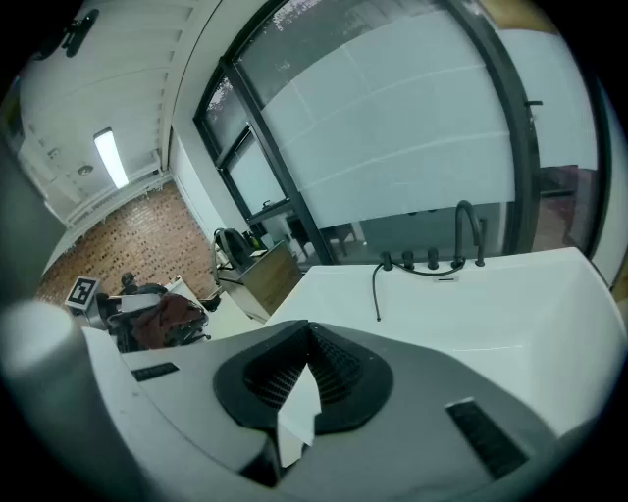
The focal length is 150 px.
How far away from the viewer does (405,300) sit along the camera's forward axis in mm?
583

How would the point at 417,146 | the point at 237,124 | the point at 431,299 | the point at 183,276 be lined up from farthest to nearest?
the point at 183,276 → the point at 237,124 → the point at 417,146 → the point at 431,299

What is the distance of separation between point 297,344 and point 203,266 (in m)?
3.022

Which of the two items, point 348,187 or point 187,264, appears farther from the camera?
point 187,264

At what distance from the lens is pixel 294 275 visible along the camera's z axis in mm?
1193

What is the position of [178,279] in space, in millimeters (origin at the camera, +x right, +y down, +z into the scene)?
(-2198, 505, 1876)

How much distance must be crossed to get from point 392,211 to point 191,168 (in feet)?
6.863

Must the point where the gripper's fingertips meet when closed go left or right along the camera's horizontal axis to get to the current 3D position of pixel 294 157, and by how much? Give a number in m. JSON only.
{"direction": "left", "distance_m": 0.137}

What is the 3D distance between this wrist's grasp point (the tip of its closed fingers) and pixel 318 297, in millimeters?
770

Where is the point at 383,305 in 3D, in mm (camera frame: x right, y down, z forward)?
(339, 277, 660)

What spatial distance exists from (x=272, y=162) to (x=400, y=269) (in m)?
1.167

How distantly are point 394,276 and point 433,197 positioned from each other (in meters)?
0.556

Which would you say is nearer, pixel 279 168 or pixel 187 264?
pixel 279 168

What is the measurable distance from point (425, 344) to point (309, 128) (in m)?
1.449

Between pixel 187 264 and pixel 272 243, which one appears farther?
pixel 187 264

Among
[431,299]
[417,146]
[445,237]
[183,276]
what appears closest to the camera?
[431,299]

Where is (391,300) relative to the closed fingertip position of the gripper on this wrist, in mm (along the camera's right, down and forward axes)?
(368, 189, 520)

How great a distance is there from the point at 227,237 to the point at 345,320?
1.035m

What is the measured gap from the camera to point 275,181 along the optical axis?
121.6 centimetres

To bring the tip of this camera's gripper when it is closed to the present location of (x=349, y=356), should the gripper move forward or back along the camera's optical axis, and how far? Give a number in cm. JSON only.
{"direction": "back", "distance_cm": 4.2}

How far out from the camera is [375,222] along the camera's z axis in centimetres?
103.5

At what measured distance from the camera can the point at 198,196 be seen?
158.4 centimetres

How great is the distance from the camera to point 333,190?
40.44 inches

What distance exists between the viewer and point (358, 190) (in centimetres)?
93.0

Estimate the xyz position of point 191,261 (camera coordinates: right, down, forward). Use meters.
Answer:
(-2.180, 0.224, 2.205)

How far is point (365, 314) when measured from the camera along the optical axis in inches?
29.22

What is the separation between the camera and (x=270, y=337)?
0.077 metres
